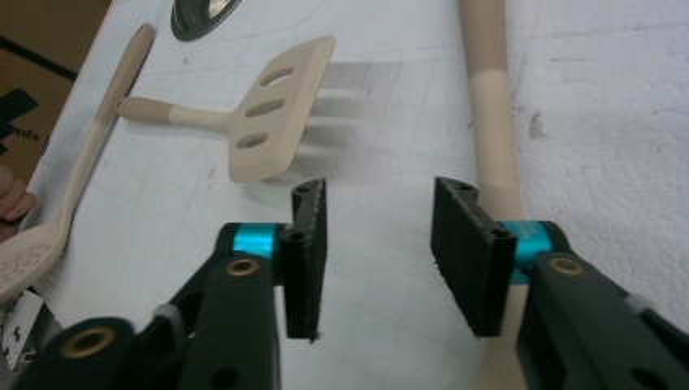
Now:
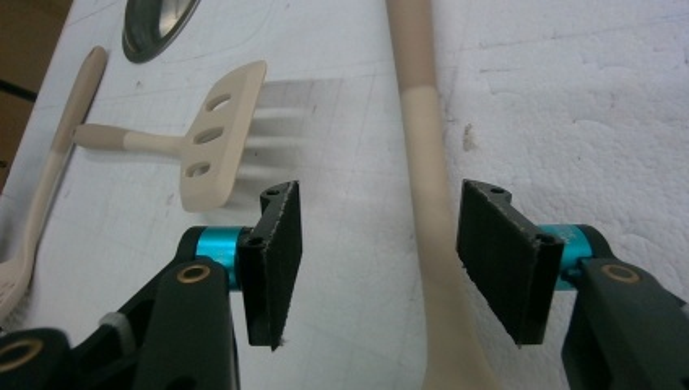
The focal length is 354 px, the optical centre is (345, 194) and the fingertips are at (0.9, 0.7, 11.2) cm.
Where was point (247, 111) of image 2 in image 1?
[313, 83]
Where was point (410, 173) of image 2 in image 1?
[472, 156]
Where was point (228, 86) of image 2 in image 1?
[289, 61]
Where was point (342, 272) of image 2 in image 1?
[391, 252]
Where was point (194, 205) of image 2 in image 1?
[243, 176]
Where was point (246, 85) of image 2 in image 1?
[312, 58]
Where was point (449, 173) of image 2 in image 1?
[514, 159]
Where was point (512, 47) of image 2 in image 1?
[589, 37]
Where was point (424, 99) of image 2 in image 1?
[492, 85]
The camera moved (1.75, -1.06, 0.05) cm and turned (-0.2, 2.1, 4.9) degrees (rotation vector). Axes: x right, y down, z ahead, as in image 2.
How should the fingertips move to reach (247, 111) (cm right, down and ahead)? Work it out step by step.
Same point in image 1: (313, 83)
Lens distortion: small
Without the rotation = (313, 83) rotated by (0.2, -2.1, -4.9) degrees = (290, 85)
Shift in x = 290 - 247 = 43 px
Pixels from centre = 290 - 345 = -55 px
Depth = (focal length * move right - pixels from centre * move ahead) / shift = (354 * 1.75 - (-55) * 0.05) / 43 = (619.5 - (-2.75)) / 43 = 622.25 / 43 = 14.5 cm
Right of the camera = (x - centre x) * depth / focal length = (247 - 345) * 14.5 / 354 = -4.0 cm
Down from the camera = (y - centre y) * depth / focal length = (111 - 194) * 14.5 / 354 = -3.4 cm
From the fingertips = (right, down, depth) - fingertips = (-4.0, -3.4, 14.5) - (0.9, 0.7, 11.2) = (-4.9, -4.1, 3.3) cm
Would the fingertips close on that exact spot? no
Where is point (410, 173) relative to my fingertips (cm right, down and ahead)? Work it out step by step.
Same point in image 1: (472, 156)
Lens distortion: small
Without the rotation = (472, 156) rotated by (0.2, -2.1, -4.9) degrees = (454, 145)
Shift in x = 454 - 410 = 44 px
Pixels from centre = 454 - 345 = 109 px
Depth = (focal length * move right - pixels from centre * move ahead) / shift = (354 * 1.75 - 109 * 0.05) / 44 = (619.5 - 5.45) / 44 = 614.05 / 44 = 14.0 cm
Right of the camera = (x - centre x) * depth / focal length = (410 - 345) * 14.0 / 354 = 2.6 cm
Down from the camera = (y - centre y) * depth / focal length = (173 - 194) * 14.0 / 354 = -0.8 cm
From the fingertips = (right, down, depth) - fingertips = (2.6, -0.8, 14.0) - (0.9, 0.7, 11.2) = (1.7, -1.5, 2.8) cm
Would the fingertips close on that exact spot? no
